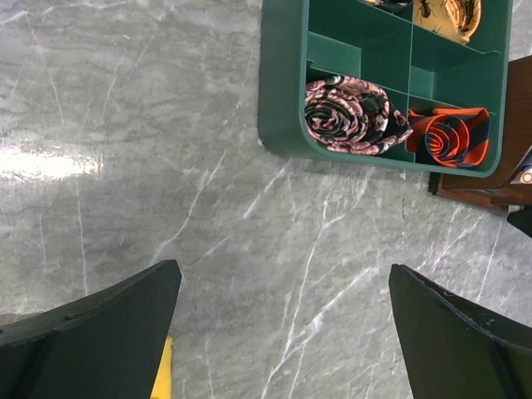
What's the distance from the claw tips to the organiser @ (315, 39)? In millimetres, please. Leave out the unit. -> 265
